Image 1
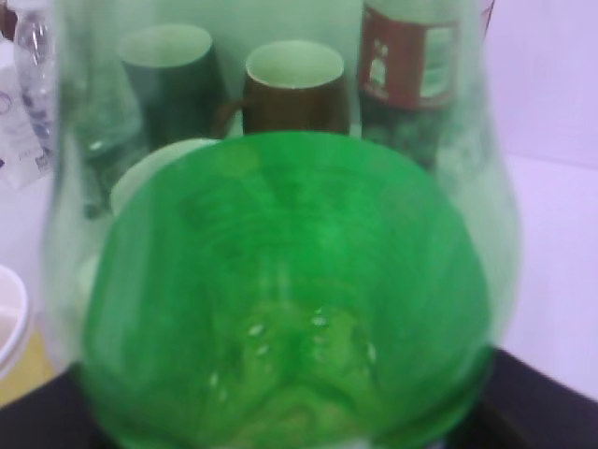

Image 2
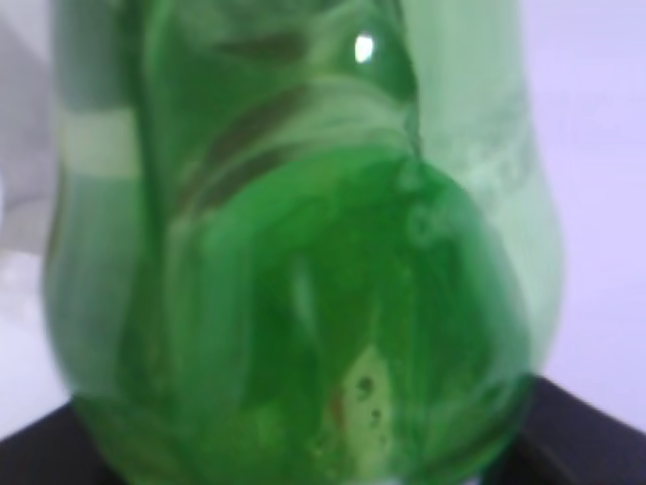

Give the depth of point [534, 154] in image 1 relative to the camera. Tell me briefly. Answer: That's 42.4 centimeters.
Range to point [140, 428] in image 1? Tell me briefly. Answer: Somewhere near 6.8 centimeters.
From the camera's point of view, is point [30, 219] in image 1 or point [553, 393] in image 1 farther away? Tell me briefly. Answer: Point [30, 219] in image 1 lies farther out.
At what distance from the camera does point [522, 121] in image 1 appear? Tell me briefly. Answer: 41.2 centimeters or so.
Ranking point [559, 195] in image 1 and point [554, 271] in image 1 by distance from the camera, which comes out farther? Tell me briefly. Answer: My answer is point [559, 195] in image 1.
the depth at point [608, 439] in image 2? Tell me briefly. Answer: About 6.2 centimeters from the camera.
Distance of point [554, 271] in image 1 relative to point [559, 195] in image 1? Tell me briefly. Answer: About 8.7 centimeters, straight-line.
